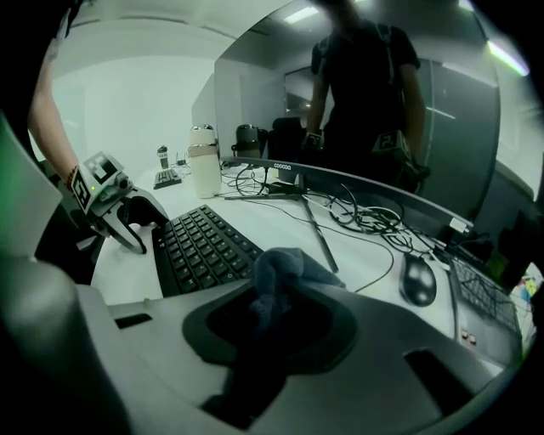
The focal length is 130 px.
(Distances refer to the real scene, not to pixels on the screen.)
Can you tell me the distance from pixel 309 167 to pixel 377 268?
0.197 meters

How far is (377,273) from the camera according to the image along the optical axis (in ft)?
0.486

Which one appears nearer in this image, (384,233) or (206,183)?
(384,233)

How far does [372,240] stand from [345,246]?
0.230 feet

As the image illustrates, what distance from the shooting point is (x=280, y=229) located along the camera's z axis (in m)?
0.241

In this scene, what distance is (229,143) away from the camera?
15.77 inches

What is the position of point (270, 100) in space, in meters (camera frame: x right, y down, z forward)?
(-0.003, -0.247, 0.219)

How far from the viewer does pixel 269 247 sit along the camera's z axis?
20.0cm

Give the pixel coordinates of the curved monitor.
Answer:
(365, 191)

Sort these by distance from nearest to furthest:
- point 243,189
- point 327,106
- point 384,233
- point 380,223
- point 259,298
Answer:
1. point 259,298
2. point 327,106
3. point 384,233
4. point 380,223
5. point 243,189

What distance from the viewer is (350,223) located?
217 millimetres

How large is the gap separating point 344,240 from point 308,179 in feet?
0.859

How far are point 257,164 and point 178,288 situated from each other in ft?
0.949

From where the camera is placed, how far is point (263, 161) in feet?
0.928

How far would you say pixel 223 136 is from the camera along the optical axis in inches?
15.97

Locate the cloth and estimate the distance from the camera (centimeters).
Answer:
[285,265], 10.2 centimeters

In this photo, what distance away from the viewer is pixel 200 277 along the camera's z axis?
12.2cm

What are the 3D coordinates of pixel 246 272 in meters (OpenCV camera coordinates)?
(-0.027, 0.061, 0.129)

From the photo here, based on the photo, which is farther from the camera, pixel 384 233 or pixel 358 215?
pixel 358 215
